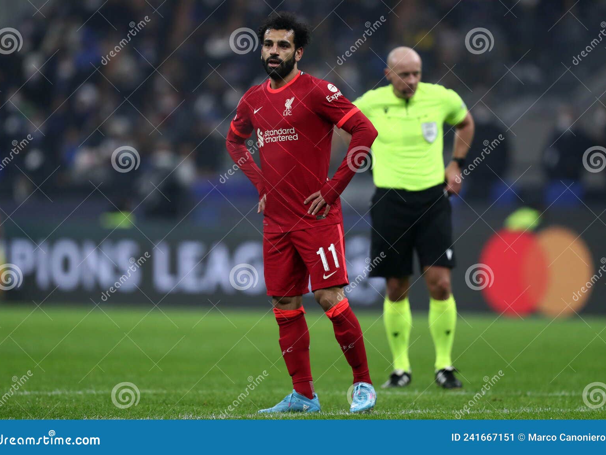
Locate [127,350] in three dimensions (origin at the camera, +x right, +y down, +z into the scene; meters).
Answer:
(-1.87, 1.31, 18.56)

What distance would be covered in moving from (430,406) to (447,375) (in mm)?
2332

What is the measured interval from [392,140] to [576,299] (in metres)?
10.3

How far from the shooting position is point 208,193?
30.5 m

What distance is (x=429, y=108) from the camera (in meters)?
14.3

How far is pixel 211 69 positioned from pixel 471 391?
914 inches

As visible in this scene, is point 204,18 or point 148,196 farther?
point 204,18

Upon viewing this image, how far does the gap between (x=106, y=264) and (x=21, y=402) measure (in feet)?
54.0

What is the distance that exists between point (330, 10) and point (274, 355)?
19.6 metres

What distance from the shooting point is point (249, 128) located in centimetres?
1155

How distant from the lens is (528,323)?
23.8 meters

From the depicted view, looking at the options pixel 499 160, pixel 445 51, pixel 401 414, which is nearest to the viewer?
pixel 401 414

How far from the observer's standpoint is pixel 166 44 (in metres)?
37.8

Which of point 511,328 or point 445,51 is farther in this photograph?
point 445,51

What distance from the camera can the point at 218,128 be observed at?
3350 cm

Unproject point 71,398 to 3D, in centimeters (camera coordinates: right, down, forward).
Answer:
(-158, 117, 1194)

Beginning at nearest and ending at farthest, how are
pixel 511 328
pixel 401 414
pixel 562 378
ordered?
pixel 401 414 < pixel 562 378 < pixel 511 328

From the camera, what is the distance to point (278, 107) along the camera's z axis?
35.4 ft

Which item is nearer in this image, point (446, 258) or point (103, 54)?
point (446, 258)

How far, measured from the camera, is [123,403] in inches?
450

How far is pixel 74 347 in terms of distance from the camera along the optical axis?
1925 centimetres
